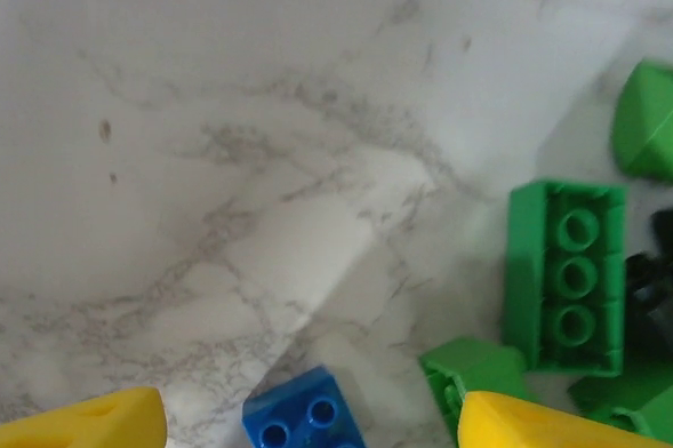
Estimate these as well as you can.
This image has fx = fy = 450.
<question>Toward which side of the frame must the blue brick @ [301, 428] be moved to get to the green lego @ [565, 257]? Say left or right.</question>
<answer>right</answer>
<question>Ignoring left and right, is the green lego @ [565, 257] up or down from the blue brick @ [301, 428] in the picture?</question>
<answer>up</answer>
